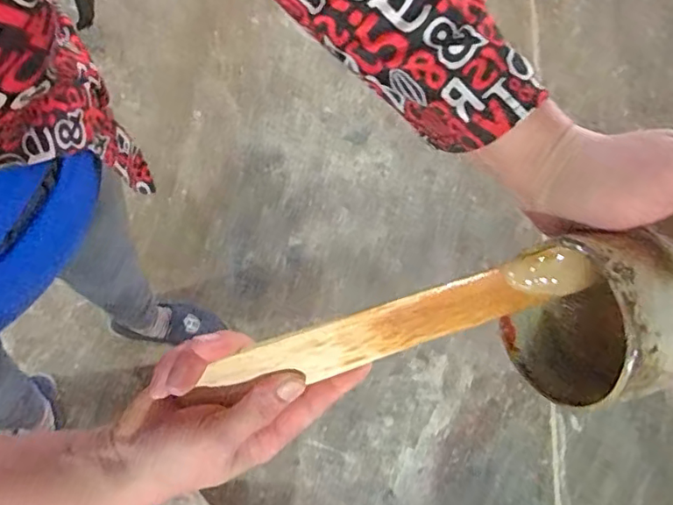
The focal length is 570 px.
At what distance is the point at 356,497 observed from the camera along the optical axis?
116.5cm

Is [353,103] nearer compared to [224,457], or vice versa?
[224,457]

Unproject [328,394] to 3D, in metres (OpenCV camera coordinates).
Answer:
(-0.005, 0.081, 0.320)

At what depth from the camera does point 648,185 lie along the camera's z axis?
22.9 centimetres

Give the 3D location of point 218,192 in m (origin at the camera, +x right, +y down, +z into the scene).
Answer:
(-0.280, -0.143, 1.342)

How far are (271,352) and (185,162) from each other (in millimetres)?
1118

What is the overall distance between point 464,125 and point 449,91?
18 millimetres

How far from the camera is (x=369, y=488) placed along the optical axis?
3.843ft

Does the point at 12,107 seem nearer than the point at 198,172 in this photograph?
Yes

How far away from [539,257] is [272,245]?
1.080m

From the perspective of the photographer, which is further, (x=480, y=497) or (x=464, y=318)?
(x=480, y=497)

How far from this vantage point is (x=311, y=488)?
116.3 centimetres

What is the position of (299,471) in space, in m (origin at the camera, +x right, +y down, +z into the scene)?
(-0.077, 0.452, 1.169)

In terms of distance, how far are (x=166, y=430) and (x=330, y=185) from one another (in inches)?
44.72

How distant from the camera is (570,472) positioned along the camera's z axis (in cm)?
127.3

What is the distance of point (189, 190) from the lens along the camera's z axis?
1.324 metres

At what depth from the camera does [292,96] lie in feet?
4.799

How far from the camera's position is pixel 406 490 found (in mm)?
1171

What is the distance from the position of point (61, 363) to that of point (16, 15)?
1.121m

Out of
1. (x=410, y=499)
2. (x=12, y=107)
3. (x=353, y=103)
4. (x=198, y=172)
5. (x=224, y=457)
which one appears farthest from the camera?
(x=353, y=103)

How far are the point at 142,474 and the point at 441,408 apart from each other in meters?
1.029

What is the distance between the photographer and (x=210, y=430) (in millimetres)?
299

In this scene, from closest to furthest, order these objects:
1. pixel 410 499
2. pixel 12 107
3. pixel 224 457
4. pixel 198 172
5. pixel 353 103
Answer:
1. pixel 12 107
2. pixel 224 457
3. pixel 410 499
4. pixel 198 172
5. pixel 353 103
